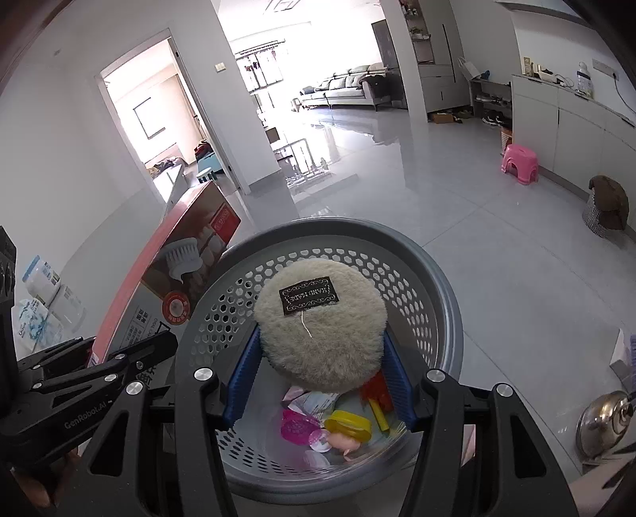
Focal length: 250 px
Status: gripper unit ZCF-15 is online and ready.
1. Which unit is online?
The unit online is ZCF-15.
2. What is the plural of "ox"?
Oxen
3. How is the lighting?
The room is brightly lit, with the far window area washed out.
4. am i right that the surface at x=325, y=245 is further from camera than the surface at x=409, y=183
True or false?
false
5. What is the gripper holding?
A round, fluffy cream-coloured object
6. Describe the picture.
A two-jawed gripper holds a fluffy cream-coloured object over a grey perforated basket containing colourful items, in a bright home with a shiny tiled floor.
